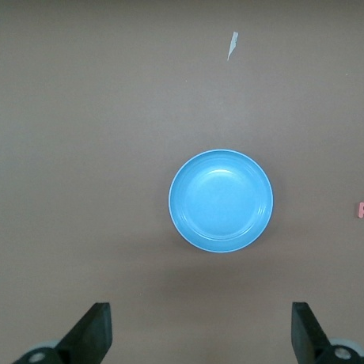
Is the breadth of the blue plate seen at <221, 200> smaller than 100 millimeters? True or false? False.
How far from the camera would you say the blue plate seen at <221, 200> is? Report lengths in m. 0.599 meters.
